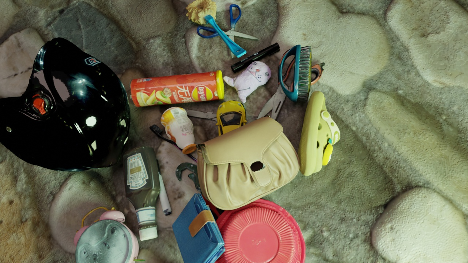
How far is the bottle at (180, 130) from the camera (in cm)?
75.8
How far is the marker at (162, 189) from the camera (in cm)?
73.7
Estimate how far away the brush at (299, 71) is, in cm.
76.4
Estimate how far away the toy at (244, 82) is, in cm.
80.0
